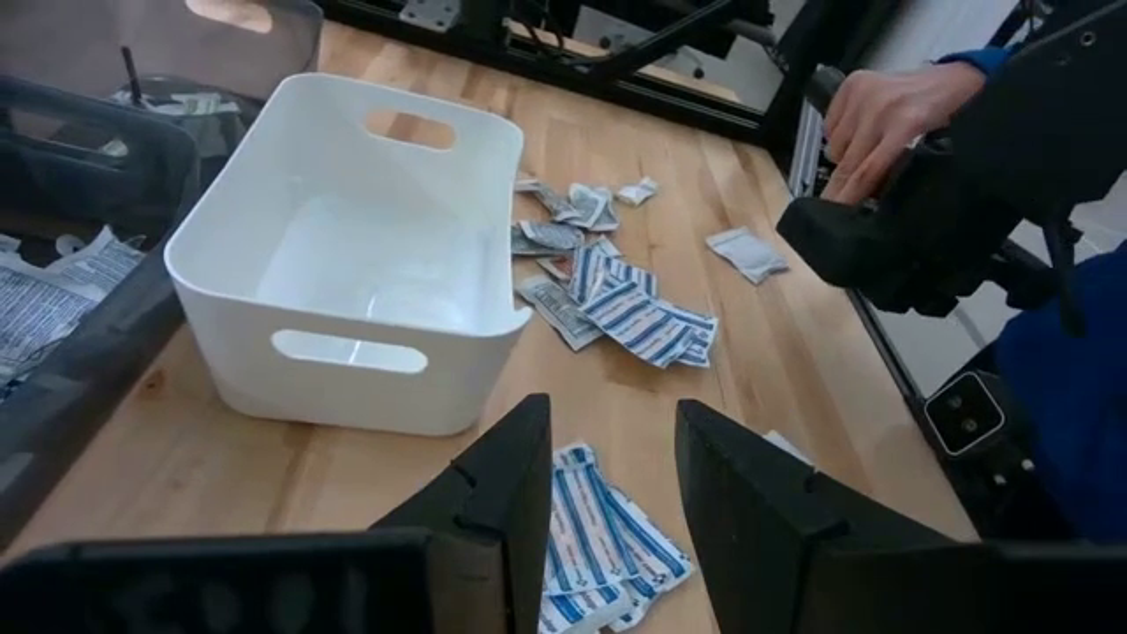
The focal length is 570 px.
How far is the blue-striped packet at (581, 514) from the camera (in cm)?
26.4
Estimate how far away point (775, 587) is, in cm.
6.7
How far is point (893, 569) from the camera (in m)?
0.05
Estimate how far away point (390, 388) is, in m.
0.24
